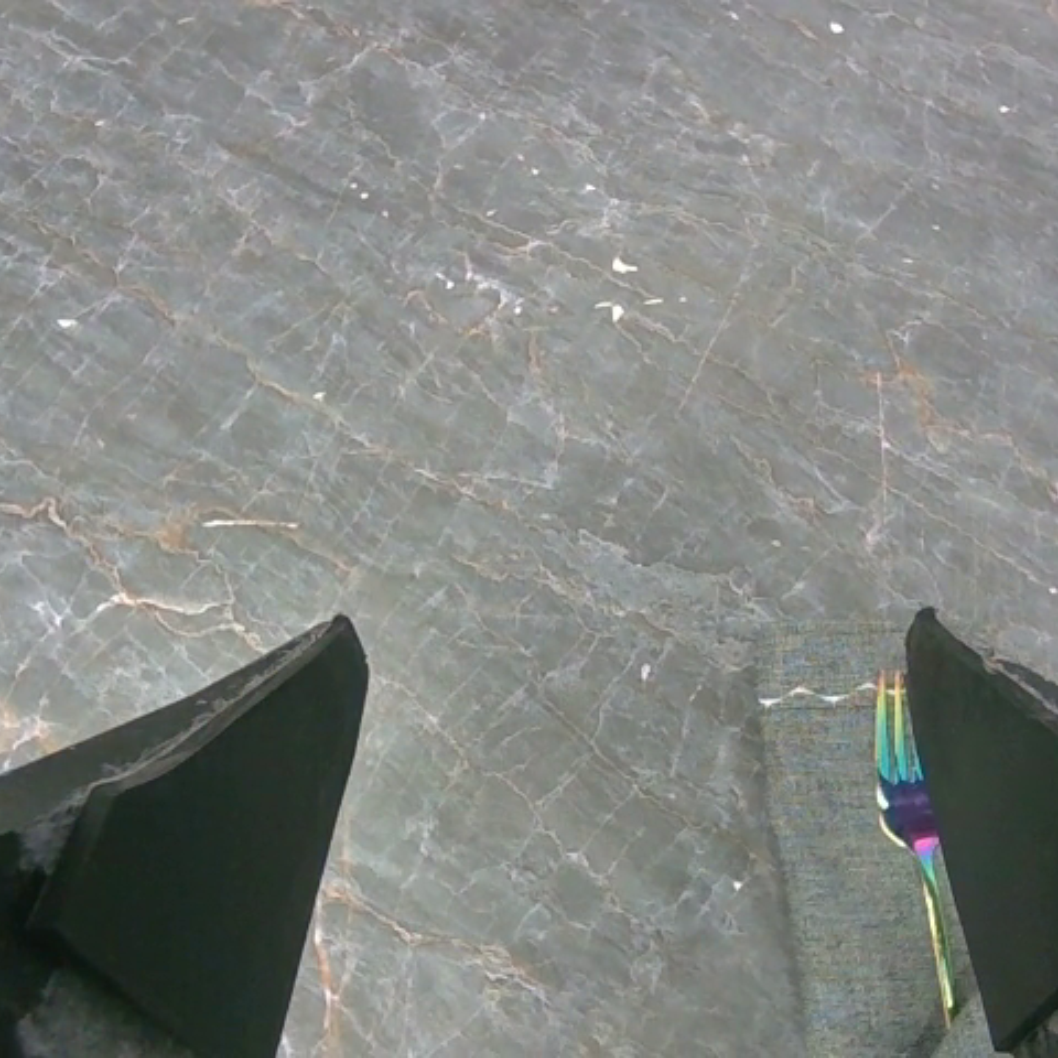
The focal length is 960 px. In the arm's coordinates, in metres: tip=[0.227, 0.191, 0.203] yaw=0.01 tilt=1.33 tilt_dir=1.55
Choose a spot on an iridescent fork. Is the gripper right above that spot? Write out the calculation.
Iridescent fork: pixel (891, 759)
Going straight down, the gripper lands at: (567, 822)
Gap right in the image ≈ 0.109 m
Gap up in the image ≈ 0.020 m
Image right, in the arm's axes = (cos(yaw), sin(yaw)) = (cos(0.01), sin(0.01)) = (1.000, 0.010)
Image up, in the arm's axes = (-sin(yaw), cos(yaw)) = (-0.010, 1.000)
Move = gap right × image right + gap up × image up = 0.109 × (1.000, 0.010) + 0.020 × (-0.010, 1.000) = (0.109, 0.021) m
Goal = tip + move = (0.227, 0.191) + (0.109, 0.021) = (0.336, 0.212) m
Length of the move = √(0.109² + 0.021²) = 0.111 m
Lined up (within 0.02 m)? 0.111 ≥ 0.02, so no
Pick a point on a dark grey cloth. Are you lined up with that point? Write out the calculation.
Dark grey cloth: pixel (851, 880)
Going straight down, the gripper lands at: (567, 822)
Gap right in the image ≈ 0.093 m
Gap up in the image ≈ -0.019 m
Image right, in the arm's axes = (cos(yaw), sin(yaw)) = (cos(0.01), sin(0.01)) = (1.000, 0.010)
Image up, in the arm's axes = (-sin(yaw), cos(yaw)) = (-0.010, 1.000)
Move = gap right × image right + gap up × image up = 0.093 × (1.000, 0.010) + (-0.019) × (-0.010, 1.000) = (0.093, -0.018) m
Goal = tip + move = (0.227, 0.191) + (0.093, -0.018) = (0.320, 0.173) m
Length of the move = √(0.093² + (-0.018)²) = 0.095 m
Lined up (within 0.02 m)? 0.095 ≥ 0.02, so no
